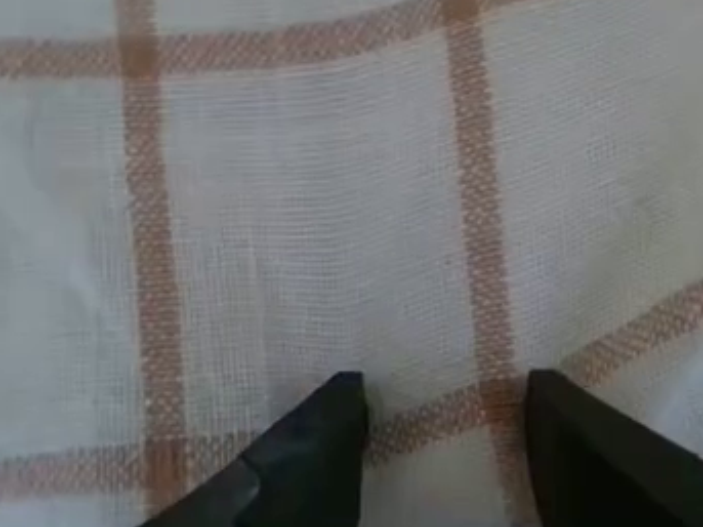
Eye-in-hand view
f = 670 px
Lining up the fingers on the cloth near (449,156) means moving them 0 centimetres right and 4 centimetres up.
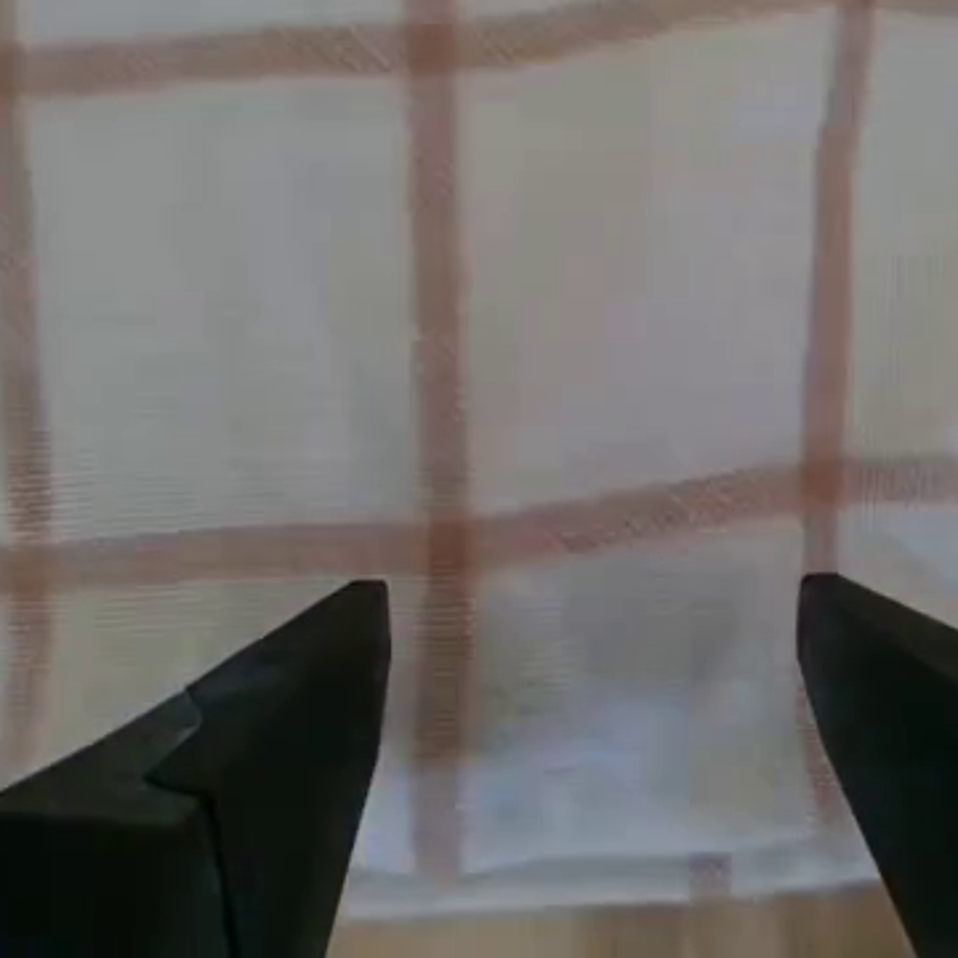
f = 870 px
Lining up the fingers on the cloth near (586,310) means moving them 0 centimetres left and 4 centimetres up.
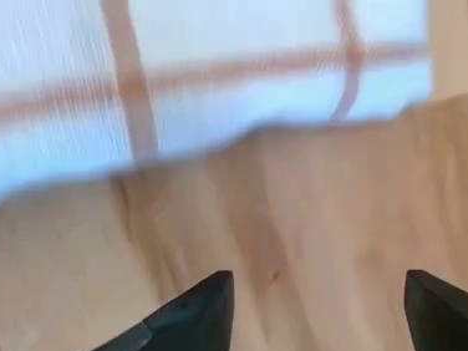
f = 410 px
Lining up the fingers on the cloth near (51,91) means moving them 8 centimetres left and 5 centimetres up.
